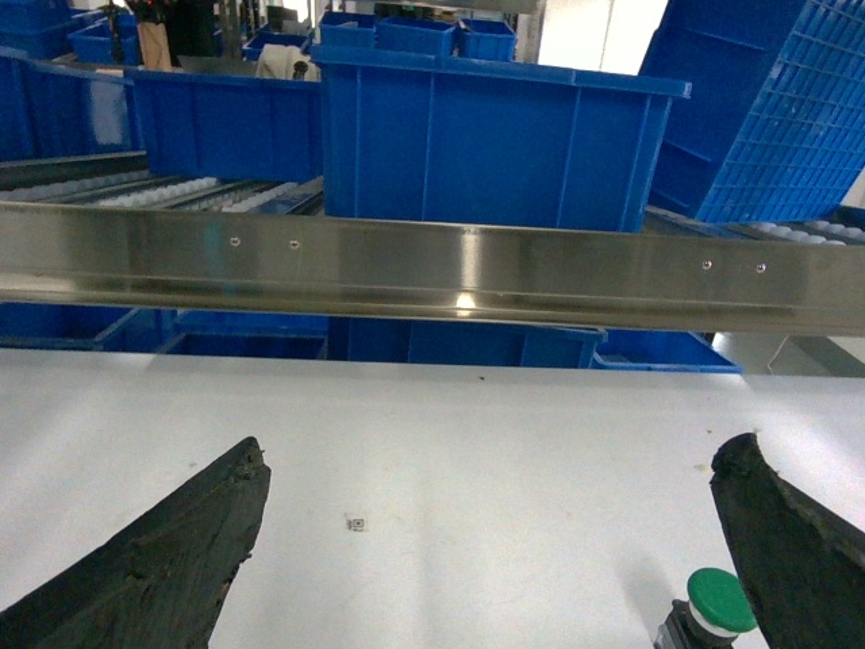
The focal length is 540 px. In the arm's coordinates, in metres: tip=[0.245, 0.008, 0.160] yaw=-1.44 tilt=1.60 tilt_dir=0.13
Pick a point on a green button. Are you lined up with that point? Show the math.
Green button: at (719, 601)
Spot straight below the gripper: below the picture
Offset right in the picture ≈ 0.155 m
Offset up in the picture ≈ 0.113 m
Picture right, in the arm's axes = (cos(yaw), sin(yaw)) = (cos(-1.44), sin(-1.44)) = (0.130, -0.991)
Picture up, in the arm's axes = (-sin(yaw), cos(yaw)) = (0.991, 0.130)
Move = offset right × picture right + offset up × picture up = 0.155 × (0.130, -0.991) + 0.113 × (0.991, 0.130) = (0.132, -0.139) m
New position = tip + move = (0.245, 0.008) + (0.132, -0.139) = (0.377, -0.131) m
Length of the move = √(0.132² + (-0.139)²) = 0.192 m
Lined up (within 0.02 m)? 0.192 ≥ 0.02, so no
